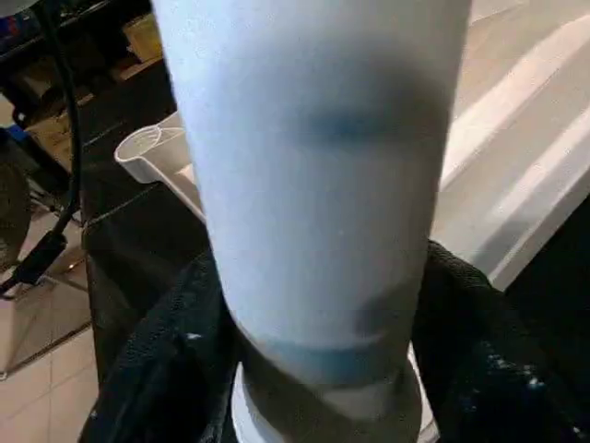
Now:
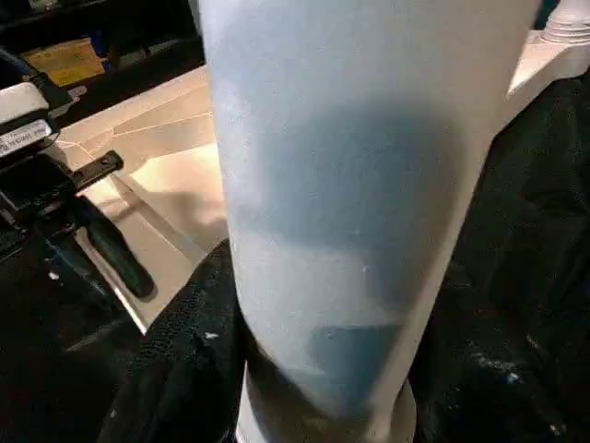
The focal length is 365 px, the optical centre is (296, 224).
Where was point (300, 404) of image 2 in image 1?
on the gripper
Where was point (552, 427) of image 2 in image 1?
on the gripper
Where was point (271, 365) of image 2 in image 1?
on the gripper
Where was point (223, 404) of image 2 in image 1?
on the gripper
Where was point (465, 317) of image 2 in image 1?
on the gripper
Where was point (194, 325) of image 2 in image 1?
on the gripper
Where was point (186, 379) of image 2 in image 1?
on the gripper
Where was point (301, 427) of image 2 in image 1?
on the gripper
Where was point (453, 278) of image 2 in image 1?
on the gripper
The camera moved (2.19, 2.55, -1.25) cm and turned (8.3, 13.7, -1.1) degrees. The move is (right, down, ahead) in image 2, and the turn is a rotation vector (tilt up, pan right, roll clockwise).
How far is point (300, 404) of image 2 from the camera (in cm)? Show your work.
Match in image 1: it moves with the camera, so can't triangulate
Depth ≈ 7.7 cm
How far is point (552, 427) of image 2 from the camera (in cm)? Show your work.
Match in image 1: it moves with the camera, so can't triangulate
Depth ≈ 5.4 cm
